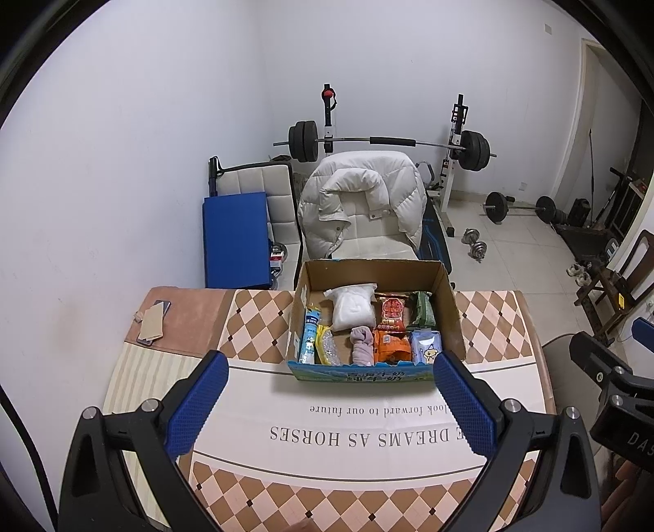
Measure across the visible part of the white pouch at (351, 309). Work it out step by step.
Real span ≈ 9.5 cm
Endpoints: (350, 285), (352, 327)
Apparent span = √((352 − 350)² + (327 − 285)²) = 42 px
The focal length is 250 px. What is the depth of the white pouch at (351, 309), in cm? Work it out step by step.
Distance = focal length × real span / apparent span = 250 × 9.5 / 42 = 56.5 cm
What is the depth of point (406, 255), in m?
1.110
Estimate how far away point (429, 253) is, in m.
1.505
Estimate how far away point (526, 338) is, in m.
0.490
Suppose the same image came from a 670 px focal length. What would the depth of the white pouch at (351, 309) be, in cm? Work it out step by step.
Distance = focal length × real span / apparent span = 670 × 9.5 / 42 = 151.5 cm
